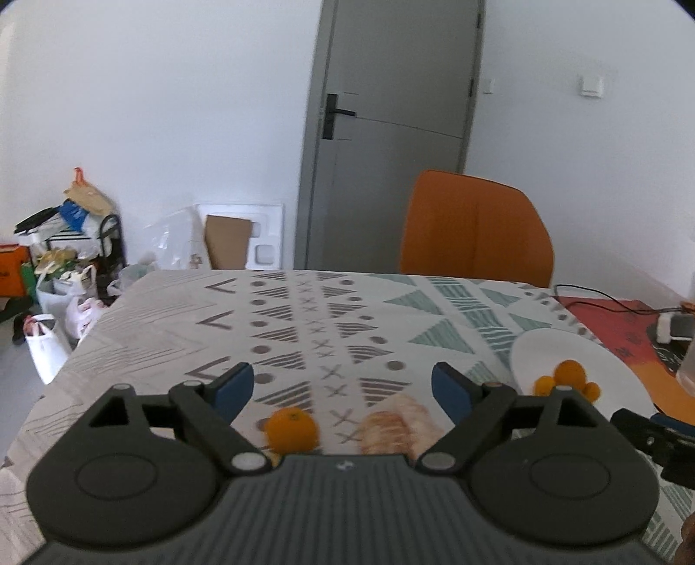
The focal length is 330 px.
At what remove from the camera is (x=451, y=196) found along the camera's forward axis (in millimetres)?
743

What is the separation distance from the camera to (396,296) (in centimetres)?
45.0

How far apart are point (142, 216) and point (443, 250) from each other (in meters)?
1.537

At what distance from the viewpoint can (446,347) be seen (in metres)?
0.350

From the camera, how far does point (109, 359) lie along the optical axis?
258mm

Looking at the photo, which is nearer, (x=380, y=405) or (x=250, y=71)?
(x=380, y=405)

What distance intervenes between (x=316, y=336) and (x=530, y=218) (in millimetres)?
735

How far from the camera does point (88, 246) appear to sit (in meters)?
1.262

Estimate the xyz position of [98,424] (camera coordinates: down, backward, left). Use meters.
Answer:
(0.038, -0.065, 0.069)

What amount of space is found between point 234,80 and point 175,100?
1.029 feet

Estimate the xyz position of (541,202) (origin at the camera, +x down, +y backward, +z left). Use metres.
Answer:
(-0.353, -1.085, -0.787)

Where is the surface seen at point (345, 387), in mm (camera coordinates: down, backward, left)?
(87, -280, -1)

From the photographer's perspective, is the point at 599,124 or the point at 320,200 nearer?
the point at 599,124

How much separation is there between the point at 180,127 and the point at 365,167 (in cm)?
97.2

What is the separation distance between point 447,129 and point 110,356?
1.763 m

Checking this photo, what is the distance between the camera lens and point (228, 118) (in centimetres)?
133.6

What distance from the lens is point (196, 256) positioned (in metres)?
1.430

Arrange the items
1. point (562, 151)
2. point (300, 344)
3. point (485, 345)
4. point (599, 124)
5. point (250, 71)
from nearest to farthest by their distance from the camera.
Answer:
1. point (300, 344)
2. point (485, 345)
3. point (599, 124)
4. point (562, 151)
5. point (250, 71)

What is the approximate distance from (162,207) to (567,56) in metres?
2.004

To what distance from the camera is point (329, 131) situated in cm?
145.0

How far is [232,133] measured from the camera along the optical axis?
1375 mm

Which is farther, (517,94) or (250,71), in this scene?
(250,71)

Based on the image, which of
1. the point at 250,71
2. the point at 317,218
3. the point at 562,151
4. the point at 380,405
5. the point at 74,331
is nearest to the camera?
the point at 380,405
